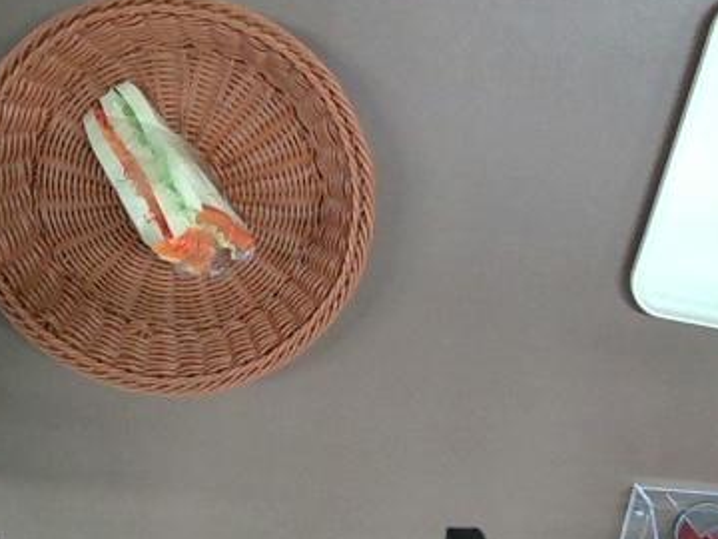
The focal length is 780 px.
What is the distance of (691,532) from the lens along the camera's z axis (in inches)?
26.56

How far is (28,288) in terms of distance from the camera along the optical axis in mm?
564

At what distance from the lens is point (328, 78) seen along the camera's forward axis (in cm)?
53.5

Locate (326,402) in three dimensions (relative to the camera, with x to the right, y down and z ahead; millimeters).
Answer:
(-28, 109, 646)

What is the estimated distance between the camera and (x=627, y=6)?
0.59 meters

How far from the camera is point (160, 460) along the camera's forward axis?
64.6 centimetres

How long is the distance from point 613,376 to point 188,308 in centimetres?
35.7

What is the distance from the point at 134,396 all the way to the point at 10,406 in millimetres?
100

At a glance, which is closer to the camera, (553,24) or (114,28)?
(114,28)

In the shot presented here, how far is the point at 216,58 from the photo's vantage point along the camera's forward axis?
1.801 feet

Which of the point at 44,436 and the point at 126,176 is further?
the point at 44,436

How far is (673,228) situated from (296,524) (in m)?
0.40

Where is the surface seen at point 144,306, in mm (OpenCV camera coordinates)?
(-165, 28, 592)

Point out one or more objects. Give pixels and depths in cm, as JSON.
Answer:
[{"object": "sandwich", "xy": [162, 182], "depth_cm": 52.8}, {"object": "round reddish-brown basket", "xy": [290, 70], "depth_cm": 53.5}]

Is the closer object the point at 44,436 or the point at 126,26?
the point at 126,26

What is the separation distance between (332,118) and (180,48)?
12.1 cm

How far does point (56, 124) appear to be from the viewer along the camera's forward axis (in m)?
0.55

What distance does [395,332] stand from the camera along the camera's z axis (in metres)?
0.64
